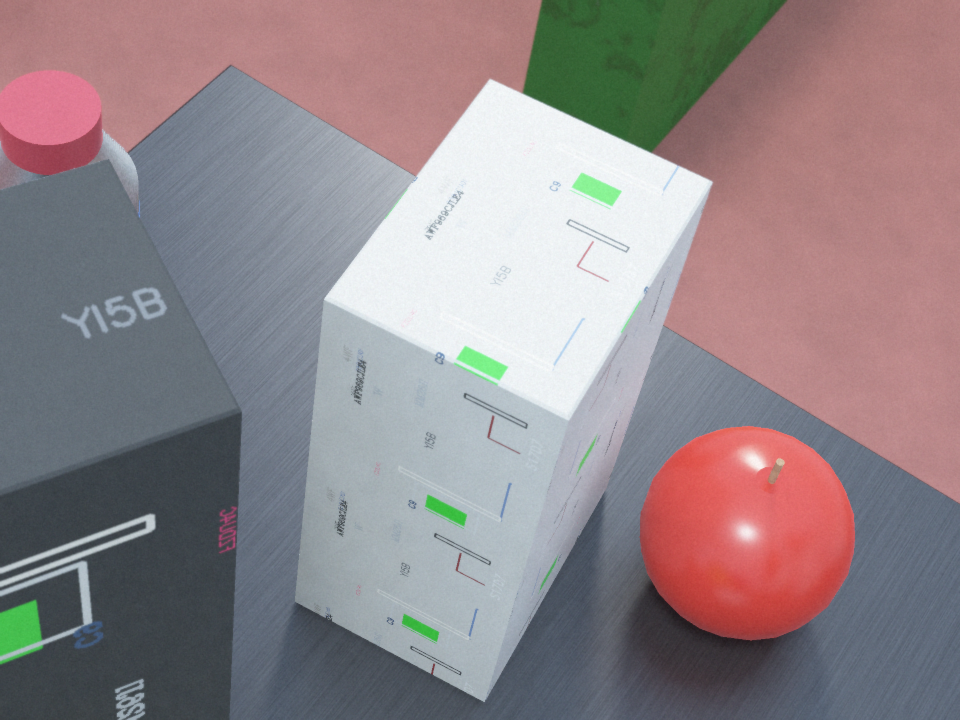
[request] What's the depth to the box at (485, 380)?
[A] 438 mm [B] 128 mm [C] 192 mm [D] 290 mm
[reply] [A]
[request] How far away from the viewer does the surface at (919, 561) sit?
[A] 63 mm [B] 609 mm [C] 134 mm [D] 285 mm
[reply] [B]
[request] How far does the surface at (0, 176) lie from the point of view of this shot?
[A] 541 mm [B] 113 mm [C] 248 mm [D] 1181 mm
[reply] [A]
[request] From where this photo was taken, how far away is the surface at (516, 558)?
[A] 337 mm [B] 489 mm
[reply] [B]
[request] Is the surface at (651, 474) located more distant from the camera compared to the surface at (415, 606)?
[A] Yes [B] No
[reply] [A]
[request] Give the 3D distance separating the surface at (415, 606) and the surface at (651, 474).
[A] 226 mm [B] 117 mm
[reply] [B]
